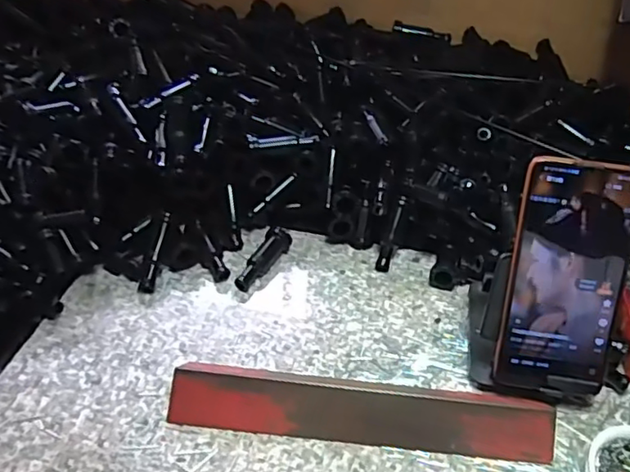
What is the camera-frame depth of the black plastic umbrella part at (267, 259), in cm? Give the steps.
Edges: (285, 230), (242, 291)
Actual span across the line of sight ≈ 6.6 cm
Span in pixels = sqrt((285 - 242)^2 + (291 - 230)^2) = 75 px
Focal length ≈ 590 px
Depth = focal length * actual span / span in pixels = 590 * 6.6 / 75 = 51.9 cm
